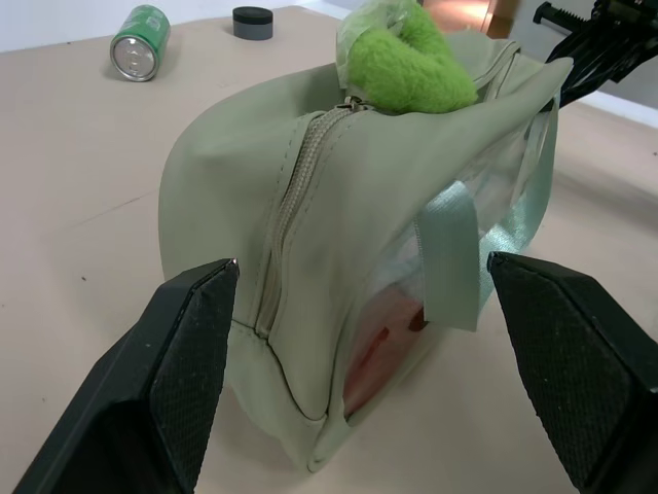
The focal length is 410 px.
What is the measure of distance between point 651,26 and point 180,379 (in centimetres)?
34.0

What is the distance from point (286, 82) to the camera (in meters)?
0.148

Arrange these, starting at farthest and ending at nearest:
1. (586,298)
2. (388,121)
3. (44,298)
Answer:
(44,298), (388,121), (586,298)

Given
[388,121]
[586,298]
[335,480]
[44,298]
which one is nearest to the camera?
[586,298]

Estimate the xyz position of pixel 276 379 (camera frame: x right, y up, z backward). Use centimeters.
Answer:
(-1.8, -4.5, -13.8)

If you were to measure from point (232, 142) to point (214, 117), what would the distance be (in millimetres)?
16

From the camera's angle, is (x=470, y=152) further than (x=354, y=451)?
No

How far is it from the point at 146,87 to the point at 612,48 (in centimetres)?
45.6

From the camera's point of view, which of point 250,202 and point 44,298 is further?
point 44,298

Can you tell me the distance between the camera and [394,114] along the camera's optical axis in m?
0.138

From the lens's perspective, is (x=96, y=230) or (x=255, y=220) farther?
(x=96, y=230)

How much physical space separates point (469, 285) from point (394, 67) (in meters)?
0.076

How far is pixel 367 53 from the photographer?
0.438 ft

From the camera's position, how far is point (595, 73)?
0.275 meters

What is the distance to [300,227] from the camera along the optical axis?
0.122 metres

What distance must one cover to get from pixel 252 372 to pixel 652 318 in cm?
29.5

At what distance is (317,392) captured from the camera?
0.133 m

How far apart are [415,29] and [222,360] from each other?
0.451 ft

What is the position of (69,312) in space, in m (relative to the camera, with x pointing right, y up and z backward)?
(-0.156, -0.039, -0.239)

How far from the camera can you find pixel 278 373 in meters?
0.138

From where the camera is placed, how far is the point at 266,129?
131mm

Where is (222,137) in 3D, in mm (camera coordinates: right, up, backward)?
(-35, 36, -132)

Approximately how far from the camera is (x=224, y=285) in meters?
0.093
